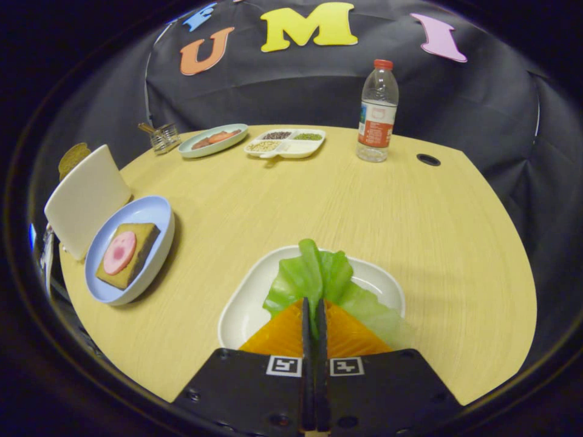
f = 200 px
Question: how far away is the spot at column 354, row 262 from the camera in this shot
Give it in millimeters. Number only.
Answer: 171

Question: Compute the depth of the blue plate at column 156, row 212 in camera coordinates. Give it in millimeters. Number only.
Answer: 276

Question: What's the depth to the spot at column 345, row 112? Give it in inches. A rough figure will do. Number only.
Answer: 22

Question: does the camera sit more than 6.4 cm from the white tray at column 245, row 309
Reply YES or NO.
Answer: YES

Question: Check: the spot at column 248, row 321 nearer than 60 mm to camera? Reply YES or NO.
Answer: NO

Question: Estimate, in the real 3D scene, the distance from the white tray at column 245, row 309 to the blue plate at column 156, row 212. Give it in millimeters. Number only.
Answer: 248

